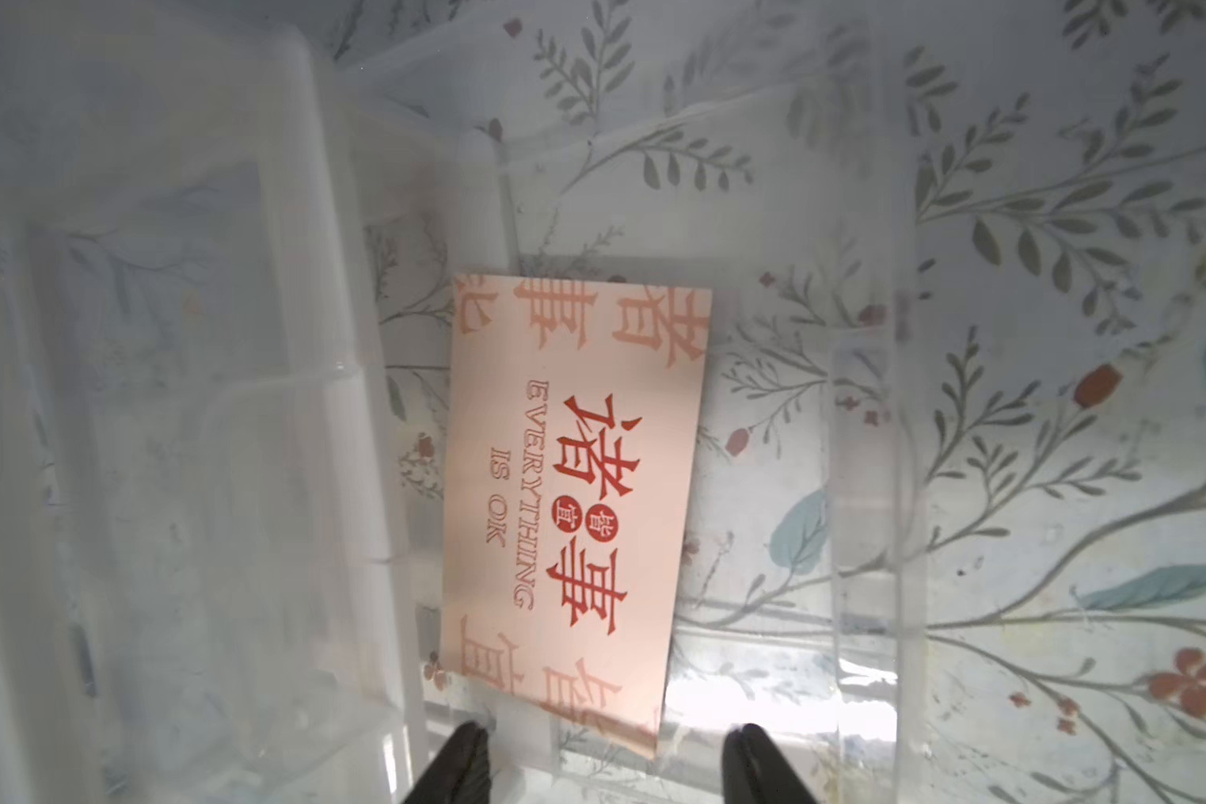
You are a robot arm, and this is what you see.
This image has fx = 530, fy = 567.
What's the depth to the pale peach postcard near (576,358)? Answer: 17.7cm
